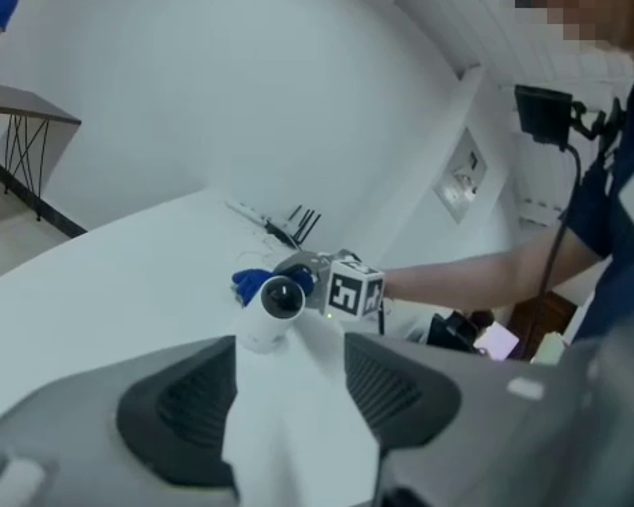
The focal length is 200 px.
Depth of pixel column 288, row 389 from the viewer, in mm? Approx. 240 millimetres
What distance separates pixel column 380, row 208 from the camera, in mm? Approx. 1371 millimetres
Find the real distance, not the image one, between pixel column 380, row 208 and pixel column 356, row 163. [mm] Approx. 355 millimetres
